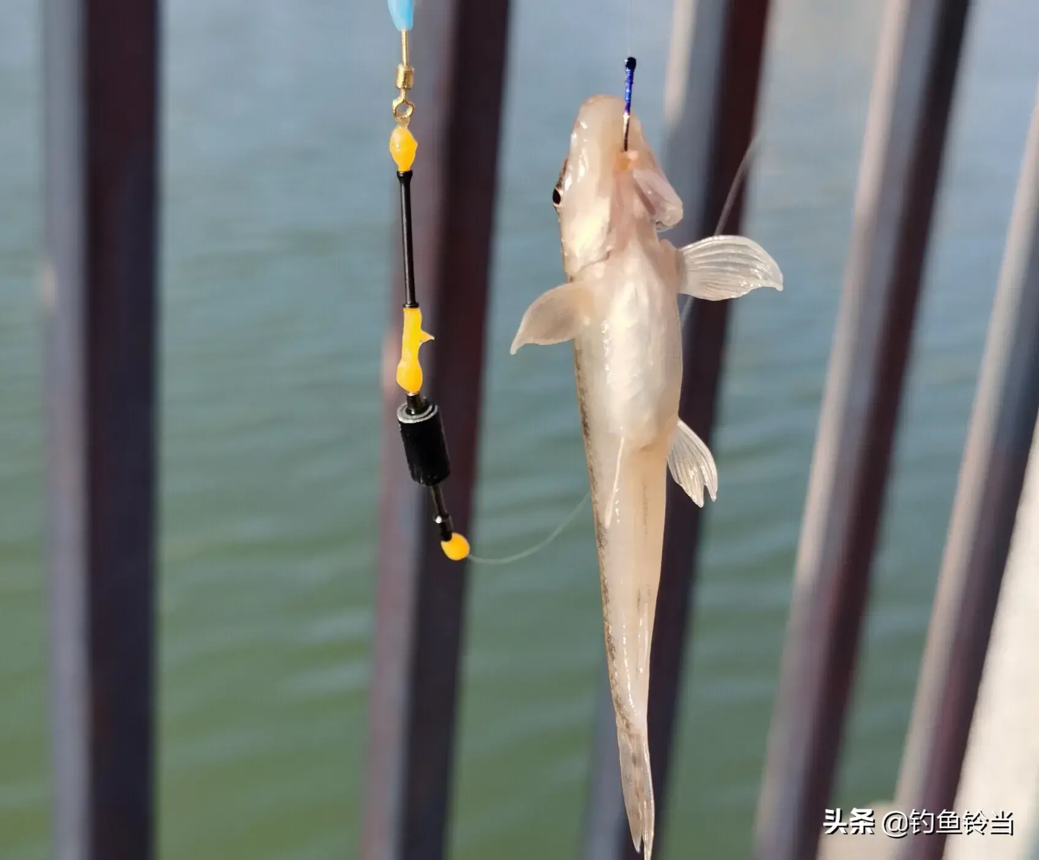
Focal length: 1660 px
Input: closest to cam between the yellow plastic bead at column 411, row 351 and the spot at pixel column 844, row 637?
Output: the yellow plastic bead at column 411, row 351
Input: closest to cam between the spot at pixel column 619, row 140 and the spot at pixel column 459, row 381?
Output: the spot at pixel column 619, row 140
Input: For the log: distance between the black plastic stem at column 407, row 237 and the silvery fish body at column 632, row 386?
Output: 4 centimeters
